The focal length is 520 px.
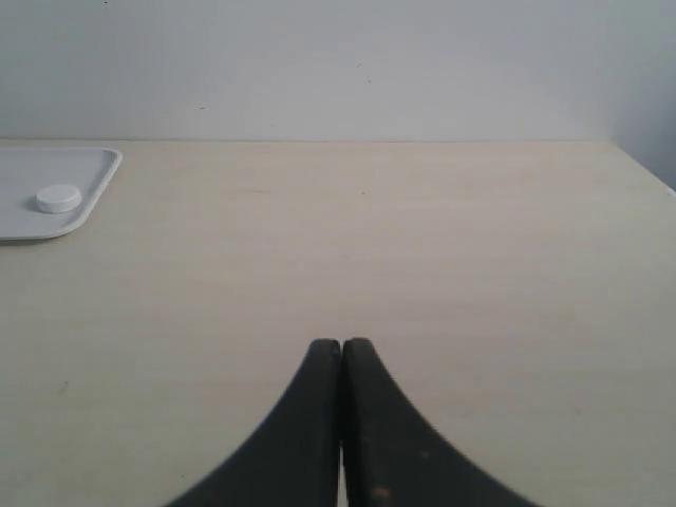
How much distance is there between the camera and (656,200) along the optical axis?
22.87 inches

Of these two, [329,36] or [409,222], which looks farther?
[329,36]

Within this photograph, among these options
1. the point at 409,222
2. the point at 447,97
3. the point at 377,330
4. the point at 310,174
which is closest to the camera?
the point at 377,330

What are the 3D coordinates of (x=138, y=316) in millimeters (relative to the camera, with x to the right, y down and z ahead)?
(-148, 64, 393)

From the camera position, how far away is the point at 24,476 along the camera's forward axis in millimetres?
283

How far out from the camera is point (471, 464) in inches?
2.81

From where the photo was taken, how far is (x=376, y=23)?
23.95 inches

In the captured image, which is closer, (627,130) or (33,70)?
(33,70)

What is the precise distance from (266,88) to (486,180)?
0.287m

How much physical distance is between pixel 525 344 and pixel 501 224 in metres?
0.171

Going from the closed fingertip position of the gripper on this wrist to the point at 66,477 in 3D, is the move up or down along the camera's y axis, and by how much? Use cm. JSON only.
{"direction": "down", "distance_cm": 10.0}

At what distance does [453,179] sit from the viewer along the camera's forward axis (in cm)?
60.5

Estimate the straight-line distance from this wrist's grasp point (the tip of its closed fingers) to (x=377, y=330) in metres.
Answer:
0.273

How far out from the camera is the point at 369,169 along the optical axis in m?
0.618

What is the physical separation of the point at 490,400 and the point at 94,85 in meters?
0.560

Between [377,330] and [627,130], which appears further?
[627,130]

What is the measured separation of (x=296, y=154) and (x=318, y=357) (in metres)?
0.559

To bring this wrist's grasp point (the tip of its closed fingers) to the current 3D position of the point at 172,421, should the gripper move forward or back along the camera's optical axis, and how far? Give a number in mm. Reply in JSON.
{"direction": "forward", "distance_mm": 197}

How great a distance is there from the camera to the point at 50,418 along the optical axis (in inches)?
12.41

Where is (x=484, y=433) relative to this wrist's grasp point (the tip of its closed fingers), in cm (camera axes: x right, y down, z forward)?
(8.8, 8.8, 19.7)

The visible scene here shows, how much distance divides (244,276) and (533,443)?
0.248m

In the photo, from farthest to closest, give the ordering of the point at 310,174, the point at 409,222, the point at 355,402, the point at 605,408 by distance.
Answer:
the point at 310,174, the point at 409,222, the point at 605,408, the point at 355,402

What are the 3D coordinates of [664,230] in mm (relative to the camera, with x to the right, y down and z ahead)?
(328, -1, 525)

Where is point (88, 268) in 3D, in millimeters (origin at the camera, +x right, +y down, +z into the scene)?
(-208, 31, 440)

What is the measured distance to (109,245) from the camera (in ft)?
1.538

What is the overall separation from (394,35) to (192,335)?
0.425m

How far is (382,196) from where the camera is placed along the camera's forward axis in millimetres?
565
